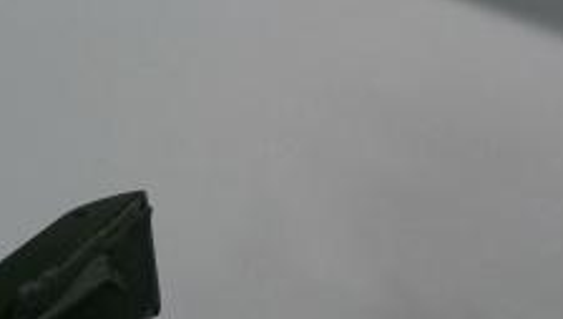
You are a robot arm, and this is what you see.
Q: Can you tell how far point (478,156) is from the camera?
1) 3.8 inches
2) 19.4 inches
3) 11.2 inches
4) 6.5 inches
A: 4
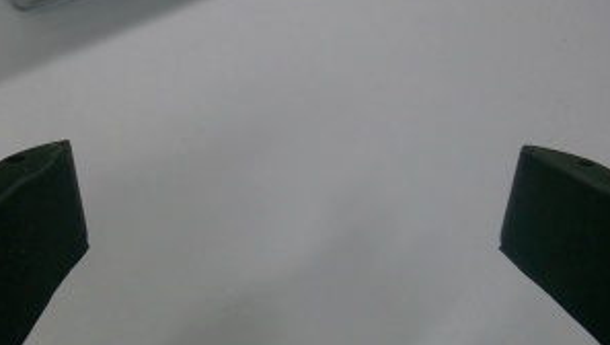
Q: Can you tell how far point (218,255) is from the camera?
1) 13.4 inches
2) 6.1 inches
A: 2
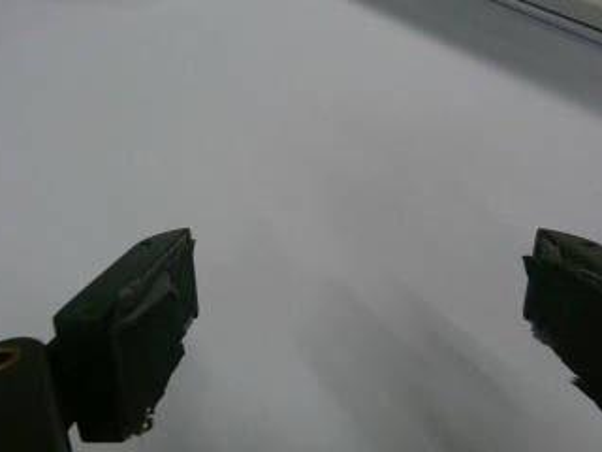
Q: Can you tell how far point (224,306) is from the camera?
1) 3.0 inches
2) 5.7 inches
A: 2
